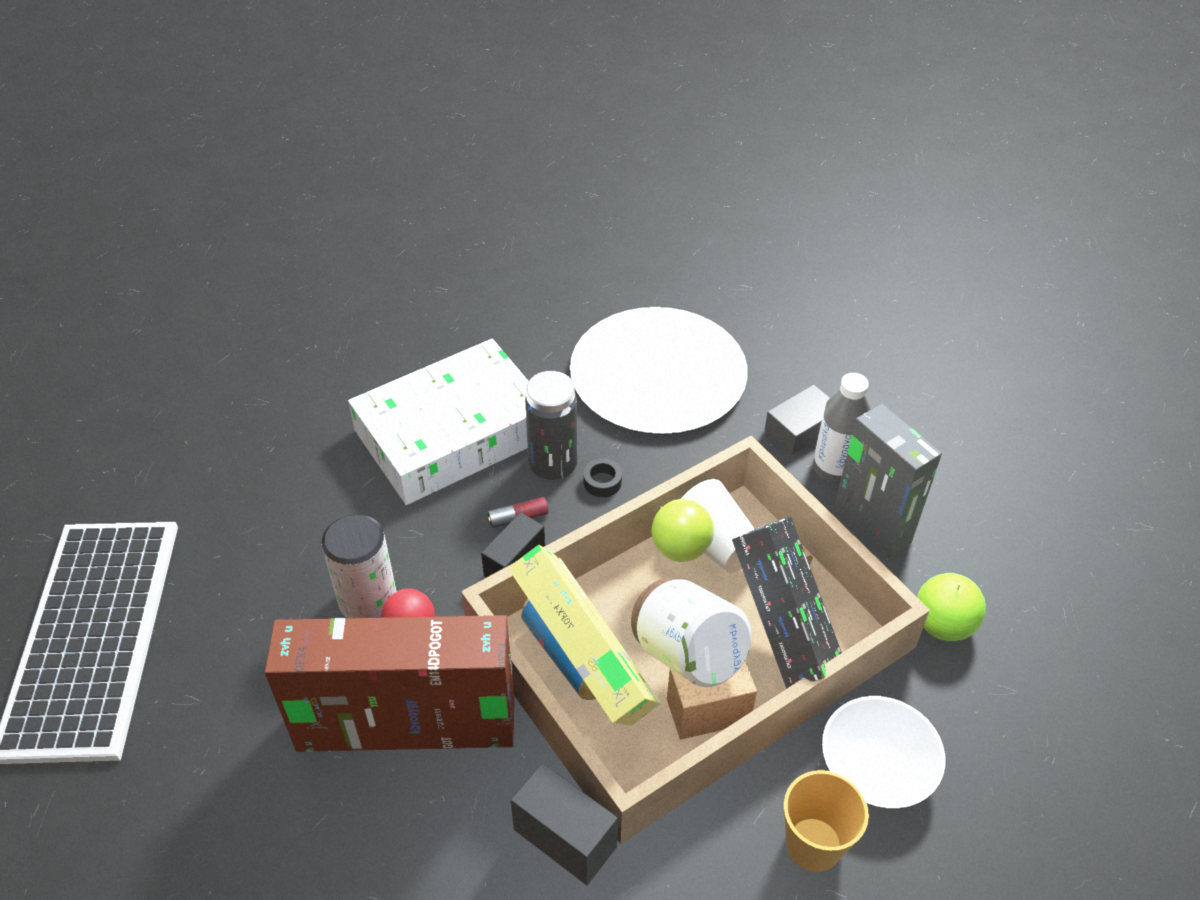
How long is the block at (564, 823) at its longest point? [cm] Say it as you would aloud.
eleven centimetres

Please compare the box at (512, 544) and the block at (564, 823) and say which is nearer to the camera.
the block

